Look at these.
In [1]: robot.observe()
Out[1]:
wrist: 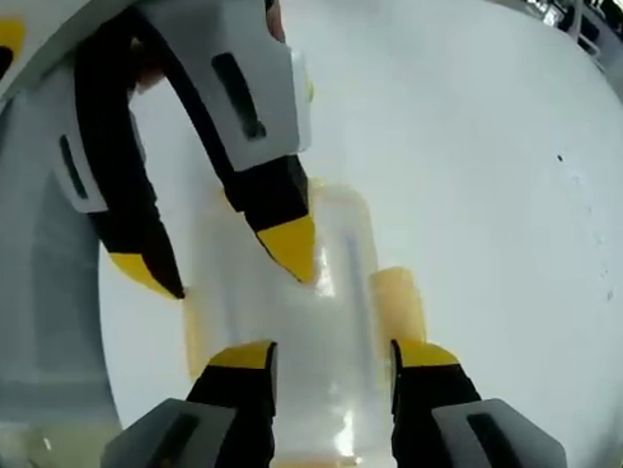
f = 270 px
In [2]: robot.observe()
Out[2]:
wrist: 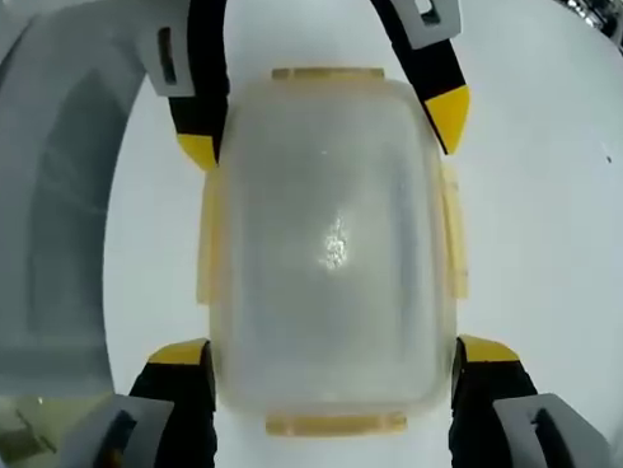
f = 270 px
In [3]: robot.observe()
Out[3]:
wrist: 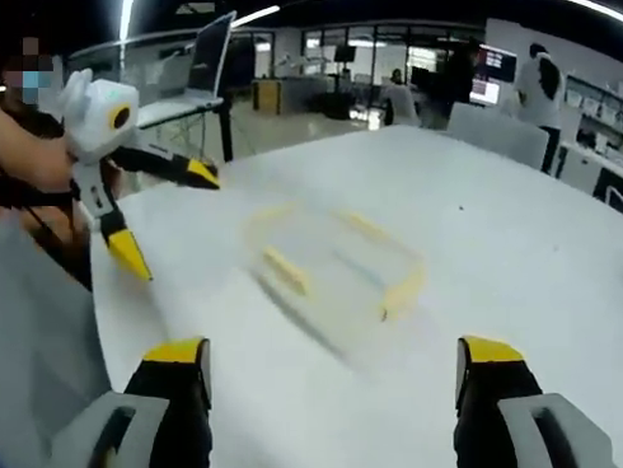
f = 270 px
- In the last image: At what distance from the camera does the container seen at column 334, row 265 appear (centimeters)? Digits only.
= 33.9
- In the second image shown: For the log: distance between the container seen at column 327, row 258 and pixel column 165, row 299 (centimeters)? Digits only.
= 13.3
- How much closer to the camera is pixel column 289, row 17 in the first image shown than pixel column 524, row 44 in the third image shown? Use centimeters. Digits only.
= 214.8
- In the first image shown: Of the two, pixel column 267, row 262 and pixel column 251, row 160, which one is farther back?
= pixel column 267, row 262
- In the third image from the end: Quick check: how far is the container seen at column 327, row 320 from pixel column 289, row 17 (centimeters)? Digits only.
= 44.0
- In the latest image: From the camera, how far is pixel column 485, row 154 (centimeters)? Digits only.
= 80.0
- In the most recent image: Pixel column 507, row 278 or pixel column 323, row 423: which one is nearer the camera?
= pixel column 323, row 423
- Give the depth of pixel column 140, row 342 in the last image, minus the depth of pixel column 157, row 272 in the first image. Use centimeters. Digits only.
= 11.8
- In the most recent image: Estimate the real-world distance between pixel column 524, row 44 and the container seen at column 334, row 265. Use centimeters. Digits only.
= 503.6
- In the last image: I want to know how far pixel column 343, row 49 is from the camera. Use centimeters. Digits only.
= 382.9
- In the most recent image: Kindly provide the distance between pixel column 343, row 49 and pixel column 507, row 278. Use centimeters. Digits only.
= 480.7
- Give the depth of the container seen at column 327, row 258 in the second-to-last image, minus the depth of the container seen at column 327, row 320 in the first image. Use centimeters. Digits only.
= -6.8
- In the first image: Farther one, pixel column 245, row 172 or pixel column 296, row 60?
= pixel column 245, row 172
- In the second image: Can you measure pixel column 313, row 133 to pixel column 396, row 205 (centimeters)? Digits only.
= 6.4
